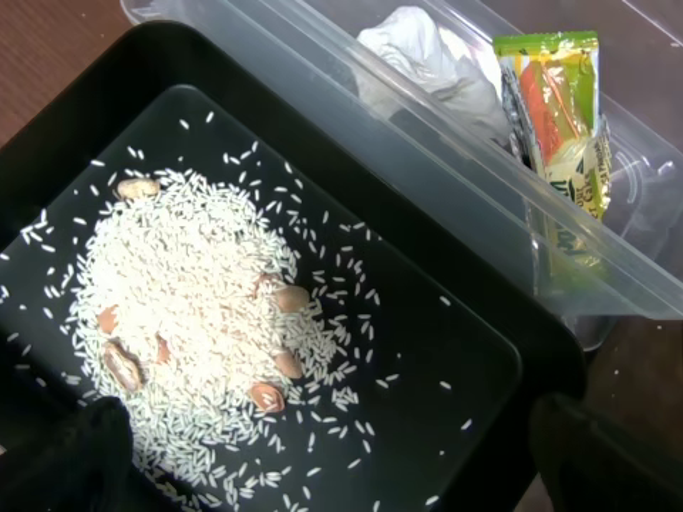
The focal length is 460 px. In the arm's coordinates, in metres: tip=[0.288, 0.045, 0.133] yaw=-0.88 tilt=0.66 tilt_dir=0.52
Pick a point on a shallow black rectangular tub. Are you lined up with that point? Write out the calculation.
Shallow black rectangular tub: at (484, 343)
Where the gripper would land if lowered straight down: (290, 378)
Offset right in the picture ≈ 0.102 m
Offset up in the picture ≈ 0.018 m
Picture right, in the arm's axes = (cos(yaw), sin(yaw)) = (cos(-0.88), sin(-0.88)) = (0.637, -0.771)
Picture up, in the arm's axes = (-sin(yaw), cos(yaw)) = (0.771, 0.637)
Move = offset right × picture right + offset up × picture up = 0.102 × (0.637, -0.771) + 0.018 × (0.771, 0.637) = (0.079, -0.067) m
Goal = tip + move = (0.288, 0.045) + (0.079, -0.067) = (0.367, -0.022) m
Distance to move = √(0.079² + (-0.067)²) = 0.104 m
Lined up (within 0.02 m)? 0.104 ≥ 0.02, so no
